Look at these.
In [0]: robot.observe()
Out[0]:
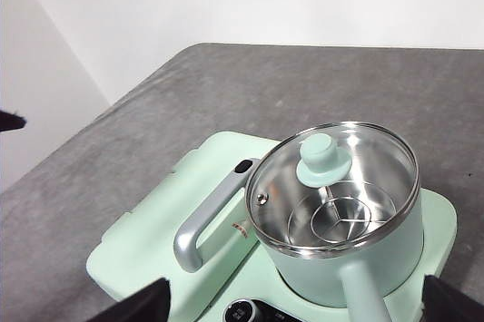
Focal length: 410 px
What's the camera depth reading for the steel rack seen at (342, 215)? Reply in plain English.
From the lens, the steel rack seen at (342, 215) is about 381 mm away.

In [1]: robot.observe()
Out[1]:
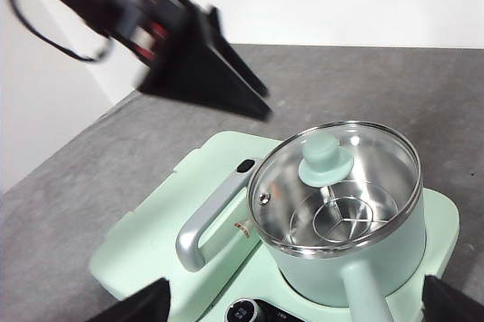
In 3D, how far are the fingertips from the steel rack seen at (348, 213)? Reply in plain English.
From the fingertips, the distance to the steel rack seen at (348, 213) comes to 261 mm.

